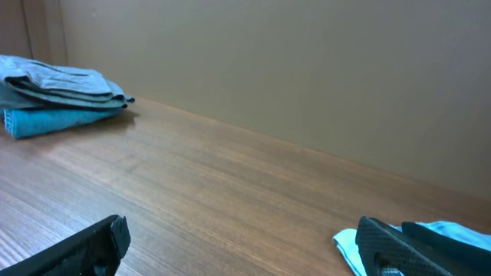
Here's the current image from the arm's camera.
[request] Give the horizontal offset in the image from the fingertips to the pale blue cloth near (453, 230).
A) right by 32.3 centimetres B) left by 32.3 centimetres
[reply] A
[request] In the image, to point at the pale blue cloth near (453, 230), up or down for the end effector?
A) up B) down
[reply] B
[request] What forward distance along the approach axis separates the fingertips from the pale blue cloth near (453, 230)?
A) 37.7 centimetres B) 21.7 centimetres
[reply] B
